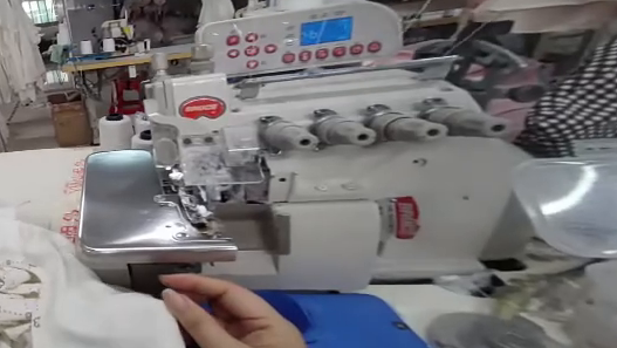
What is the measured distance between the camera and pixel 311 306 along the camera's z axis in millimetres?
382

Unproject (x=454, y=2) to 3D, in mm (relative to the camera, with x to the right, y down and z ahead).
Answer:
(155, -275, 620)

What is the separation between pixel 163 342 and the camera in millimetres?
246

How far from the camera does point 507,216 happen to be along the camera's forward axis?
44.8 cm

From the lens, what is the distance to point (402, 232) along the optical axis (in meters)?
0.42

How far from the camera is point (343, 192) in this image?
1.201ft

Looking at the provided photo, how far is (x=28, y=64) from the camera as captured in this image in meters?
1.94

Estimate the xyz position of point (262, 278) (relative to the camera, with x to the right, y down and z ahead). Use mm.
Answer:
(-30, 115, 358)

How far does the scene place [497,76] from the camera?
0.41 meters

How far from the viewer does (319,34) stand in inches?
15.16

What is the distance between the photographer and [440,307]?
0.41m
